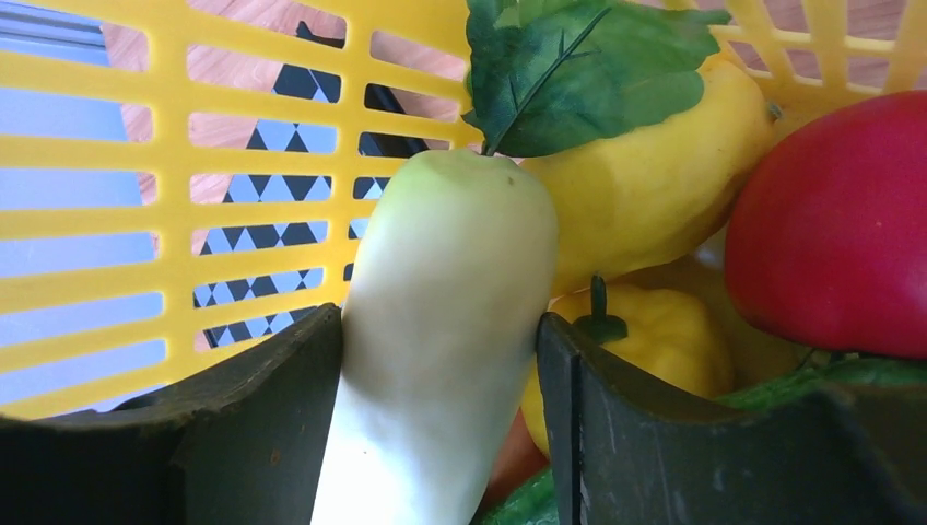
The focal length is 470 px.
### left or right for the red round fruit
Right.

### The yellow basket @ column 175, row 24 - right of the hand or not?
No.

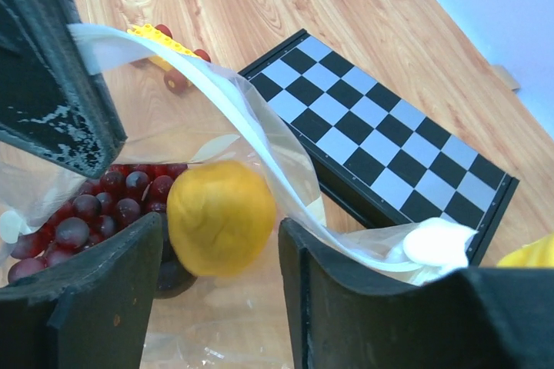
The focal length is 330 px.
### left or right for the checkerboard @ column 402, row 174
Right.

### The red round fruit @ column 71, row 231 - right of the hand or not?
No.

